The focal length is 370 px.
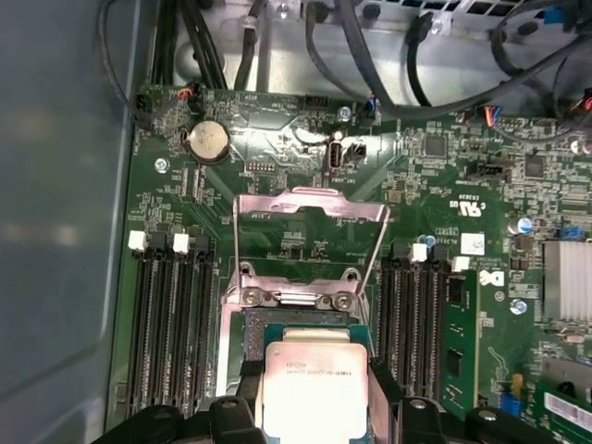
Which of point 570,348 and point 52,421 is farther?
point 570,348

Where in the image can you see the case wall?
[55,232]

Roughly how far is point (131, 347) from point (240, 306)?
0.057 m

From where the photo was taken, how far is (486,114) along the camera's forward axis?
18.8 cm

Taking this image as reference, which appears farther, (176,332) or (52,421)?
(176,332)

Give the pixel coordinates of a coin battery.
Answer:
[208, 141]

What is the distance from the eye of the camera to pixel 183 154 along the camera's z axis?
0.192 meters

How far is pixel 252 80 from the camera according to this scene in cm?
21.4

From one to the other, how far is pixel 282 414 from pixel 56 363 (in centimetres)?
9.0

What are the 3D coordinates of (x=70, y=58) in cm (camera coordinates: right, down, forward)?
(-8.2, -6.1, 13.3)

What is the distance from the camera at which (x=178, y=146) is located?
0.192 m

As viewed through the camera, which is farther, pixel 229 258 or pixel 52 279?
pixel 229 258

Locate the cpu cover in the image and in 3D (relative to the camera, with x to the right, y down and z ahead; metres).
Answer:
(310,198), at (0.006, -0.010, 0.137)

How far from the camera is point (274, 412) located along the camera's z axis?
148mm

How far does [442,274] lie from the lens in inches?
7.43

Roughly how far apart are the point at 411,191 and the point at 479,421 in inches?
4.85

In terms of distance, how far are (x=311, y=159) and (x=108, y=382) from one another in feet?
0.499

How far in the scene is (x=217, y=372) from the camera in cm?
18.2

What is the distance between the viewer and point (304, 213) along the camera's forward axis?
194 mm

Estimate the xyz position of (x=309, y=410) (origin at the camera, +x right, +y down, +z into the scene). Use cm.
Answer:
(0.6, 7.4, 14.7)
